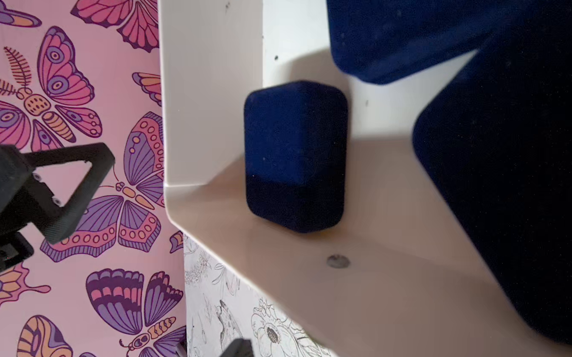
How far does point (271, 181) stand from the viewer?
0.13m

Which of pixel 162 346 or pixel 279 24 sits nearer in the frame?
pixel 279 24

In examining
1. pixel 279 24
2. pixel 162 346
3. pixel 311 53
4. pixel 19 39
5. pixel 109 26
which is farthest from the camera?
pixel 162 346

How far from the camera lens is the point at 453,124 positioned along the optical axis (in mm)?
64

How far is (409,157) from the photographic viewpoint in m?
0.10

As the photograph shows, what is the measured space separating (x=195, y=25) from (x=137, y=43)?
561mm

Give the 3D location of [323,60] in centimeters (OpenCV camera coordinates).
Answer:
(1.8, -5.1, 13.4)

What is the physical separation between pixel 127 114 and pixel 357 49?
0.63 m

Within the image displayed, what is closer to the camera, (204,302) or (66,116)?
(204,302)

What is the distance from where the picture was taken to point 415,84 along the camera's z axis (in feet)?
0.32

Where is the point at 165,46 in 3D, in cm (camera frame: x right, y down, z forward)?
(-5.6, -5.8, 14.9)

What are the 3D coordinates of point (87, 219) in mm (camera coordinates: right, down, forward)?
(-361, 74, 587)

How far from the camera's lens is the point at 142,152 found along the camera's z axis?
636 mm

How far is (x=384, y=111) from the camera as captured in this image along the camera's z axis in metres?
0.11

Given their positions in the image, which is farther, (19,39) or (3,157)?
(19,39)

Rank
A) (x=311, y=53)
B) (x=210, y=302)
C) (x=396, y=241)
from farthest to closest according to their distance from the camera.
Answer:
1. (x=210, y=302)
2. (x=311, y=53)
3. (x=396, y=241)

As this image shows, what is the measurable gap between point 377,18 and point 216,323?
49.4cm

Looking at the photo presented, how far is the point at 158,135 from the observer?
65.1 centimetres

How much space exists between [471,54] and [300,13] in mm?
92

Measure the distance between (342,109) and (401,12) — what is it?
0.05 metres

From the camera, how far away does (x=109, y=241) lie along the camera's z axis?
1.991 ft

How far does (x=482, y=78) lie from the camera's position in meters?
0.06

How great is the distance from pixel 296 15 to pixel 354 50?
0.07 metres
